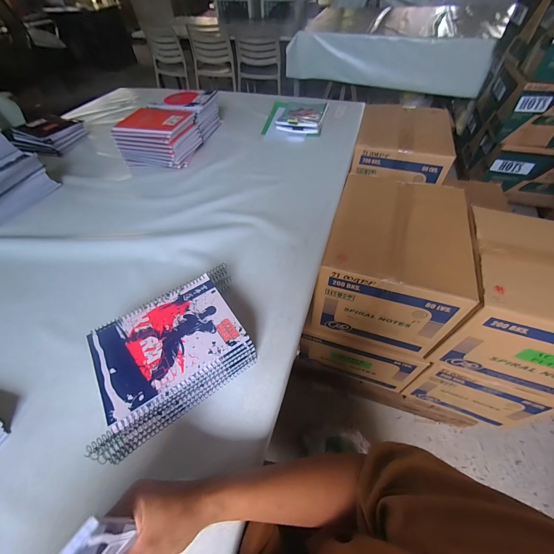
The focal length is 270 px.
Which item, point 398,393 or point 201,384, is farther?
point 398,393

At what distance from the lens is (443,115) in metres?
1.077

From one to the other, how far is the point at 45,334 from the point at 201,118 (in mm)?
749

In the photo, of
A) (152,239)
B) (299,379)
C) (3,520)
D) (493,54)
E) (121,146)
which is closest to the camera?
(3,520)

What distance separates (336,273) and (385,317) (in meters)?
0.191

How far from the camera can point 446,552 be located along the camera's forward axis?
173 millimetres

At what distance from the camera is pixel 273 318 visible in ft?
1.561

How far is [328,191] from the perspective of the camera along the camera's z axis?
2.192 feet

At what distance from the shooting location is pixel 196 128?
2.793ft

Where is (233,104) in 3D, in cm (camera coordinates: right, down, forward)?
(-18.6, -73.5, 113.6)

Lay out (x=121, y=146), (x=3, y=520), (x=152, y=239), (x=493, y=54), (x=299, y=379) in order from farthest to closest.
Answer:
(x=493, y=54) → (x=299, y=379) → (x=121, y=146) → (x=152, y=239) → (x=3, y=520)

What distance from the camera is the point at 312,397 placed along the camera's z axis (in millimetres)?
1121

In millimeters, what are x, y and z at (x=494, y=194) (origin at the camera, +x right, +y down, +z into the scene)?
(1022, -387, 1251)

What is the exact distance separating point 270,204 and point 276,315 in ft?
1.039

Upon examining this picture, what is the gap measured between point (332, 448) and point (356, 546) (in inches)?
26.26

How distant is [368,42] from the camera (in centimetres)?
189.7

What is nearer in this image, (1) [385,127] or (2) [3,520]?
(2) [3,520]

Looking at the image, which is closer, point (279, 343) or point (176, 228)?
point (279, 343)

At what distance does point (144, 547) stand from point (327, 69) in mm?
2823

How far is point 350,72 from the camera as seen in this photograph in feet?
7.067

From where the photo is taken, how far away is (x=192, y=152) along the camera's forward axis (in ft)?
2.859

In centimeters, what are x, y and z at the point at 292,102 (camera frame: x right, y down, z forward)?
(6.2, -71.8, 109.2)

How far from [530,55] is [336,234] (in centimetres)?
164.2
